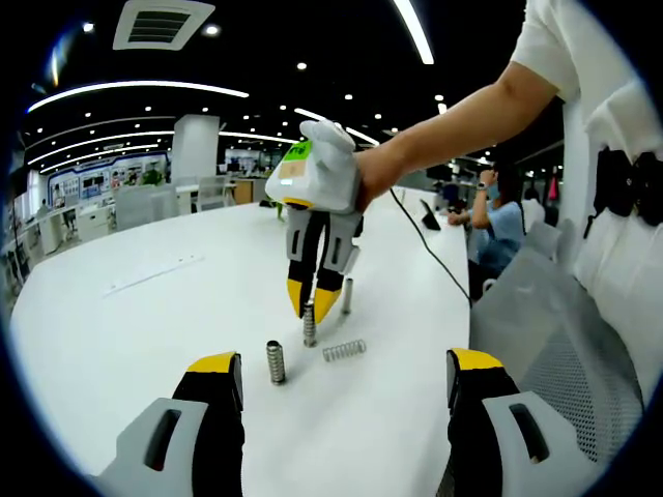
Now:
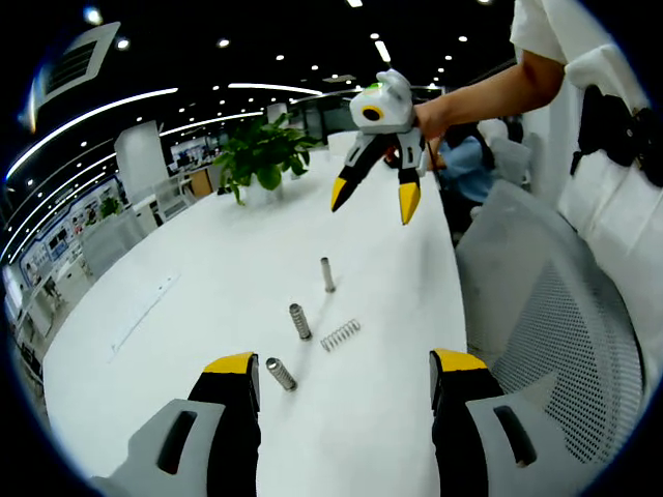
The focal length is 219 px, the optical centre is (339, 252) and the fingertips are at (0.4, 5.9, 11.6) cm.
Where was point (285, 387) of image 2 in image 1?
[275, 380]
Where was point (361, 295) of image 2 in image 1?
[372, 323]
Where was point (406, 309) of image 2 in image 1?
[413, 343]
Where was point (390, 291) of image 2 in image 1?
[401, 325]
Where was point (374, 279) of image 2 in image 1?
[389, 311]
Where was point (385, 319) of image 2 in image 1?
[392, 349]
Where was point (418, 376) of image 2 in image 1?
[417, 401]
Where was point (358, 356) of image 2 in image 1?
[359, 374]
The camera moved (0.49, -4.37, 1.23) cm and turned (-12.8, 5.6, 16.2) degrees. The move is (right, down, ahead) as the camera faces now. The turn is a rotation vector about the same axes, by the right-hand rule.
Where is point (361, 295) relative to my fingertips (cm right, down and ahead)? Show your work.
Match in image 1: (372, 323)
Lens distortion: small
With the camera's turn undone = (372, 323) rotated by (12.8, -5.6, -16.2) degrees = (360, 264)
Shift in y = 264 - 295 = -31 px
Pixels from centre = 264 - 252 = 12 px
Depth = (focal length · move down - pixels from centre · move ahead) / shift = (219 · (-4.37) - 12 · 1.23) / (-31) = (-957.03 - 14.76) / (-31) = -971.79 / (-31) = 31.3 cm
Right of the camera = (x - centre x) · depth / focal length = (361 - 339) · 31.3 / 219 = 3.1 cm
Down from the camera = (y - centre y) · depth / focal length = (295 - 252) · 31.3 / 219 = 6.1 cm
From the fingertips = (right, down, depth) - fingertips = (3.1, 6.1, 31.3) - (0.4, 5.9, 11.6) = (2.7, 0.2, 19.7) cm
Between the fingers? no
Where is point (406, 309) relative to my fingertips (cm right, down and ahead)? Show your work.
Match in image 1: (413, 343)
Lens distortion: too large to triangulate
Depth ≈ 28.5 cm
Right of the camera ≈ 9.2 cm
Down from the camera ≈ 7.8 cm
From the fingertips = (right, down, depth) - fingertips = (9.2, 7.8, 28.5) - (0.4, 5.9, 11.6) = (8.8, 1.9, 16.9) cm
Between the fingers? no
